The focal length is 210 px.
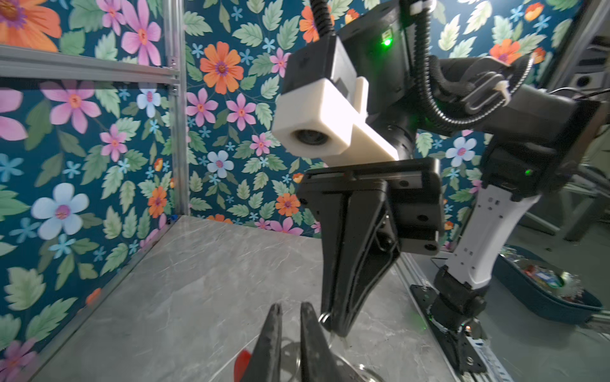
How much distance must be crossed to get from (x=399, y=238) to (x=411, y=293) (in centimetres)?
53.9

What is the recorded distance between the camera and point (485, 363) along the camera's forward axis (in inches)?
17.43

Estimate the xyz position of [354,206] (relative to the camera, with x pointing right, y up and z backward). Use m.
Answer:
(0.041, -0.008, -0.141)

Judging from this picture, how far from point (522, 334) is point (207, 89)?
1.02 metres

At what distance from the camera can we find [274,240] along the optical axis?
682mm

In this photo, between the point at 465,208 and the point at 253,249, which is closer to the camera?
the point at 253,249

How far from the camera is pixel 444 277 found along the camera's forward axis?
0.47m

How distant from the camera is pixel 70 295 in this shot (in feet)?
1.29

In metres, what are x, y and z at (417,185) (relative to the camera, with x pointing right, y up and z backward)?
(0.081, 0.005, -0.138)

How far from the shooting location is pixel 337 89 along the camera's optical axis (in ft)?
0.32

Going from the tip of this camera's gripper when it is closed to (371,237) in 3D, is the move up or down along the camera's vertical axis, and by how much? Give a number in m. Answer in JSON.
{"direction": "up", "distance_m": 0.025}

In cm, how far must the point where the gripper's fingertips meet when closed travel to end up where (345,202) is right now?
8.1

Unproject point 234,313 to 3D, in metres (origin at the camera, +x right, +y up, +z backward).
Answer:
(-0.121, -0.236, -0.451)

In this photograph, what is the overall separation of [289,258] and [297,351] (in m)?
0.57

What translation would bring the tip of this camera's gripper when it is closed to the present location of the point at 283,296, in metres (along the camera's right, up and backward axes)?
(-0.021, -0.177, -0.411)

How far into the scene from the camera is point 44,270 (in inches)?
13.52

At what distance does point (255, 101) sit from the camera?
631 mm

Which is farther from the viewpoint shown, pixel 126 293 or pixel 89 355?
pixel 126 293

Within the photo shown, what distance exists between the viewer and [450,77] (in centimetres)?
20.0

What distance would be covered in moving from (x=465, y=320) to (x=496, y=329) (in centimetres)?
14.5

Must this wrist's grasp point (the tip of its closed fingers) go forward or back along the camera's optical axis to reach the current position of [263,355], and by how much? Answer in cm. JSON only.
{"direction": "back", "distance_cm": 3.1}

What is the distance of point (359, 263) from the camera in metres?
0.13

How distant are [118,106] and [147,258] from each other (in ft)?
1.09

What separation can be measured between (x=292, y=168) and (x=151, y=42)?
46.7 centimetres

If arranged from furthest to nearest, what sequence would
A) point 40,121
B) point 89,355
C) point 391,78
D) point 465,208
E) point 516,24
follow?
1. point 465,208
2. point 516,24
3. point 89,355
4. point 40,121
5. point 391,78

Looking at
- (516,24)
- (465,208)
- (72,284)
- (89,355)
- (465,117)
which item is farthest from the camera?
(465,208)

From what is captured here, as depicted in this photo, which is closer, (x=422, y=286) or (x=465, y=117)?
(x=465, y=117)
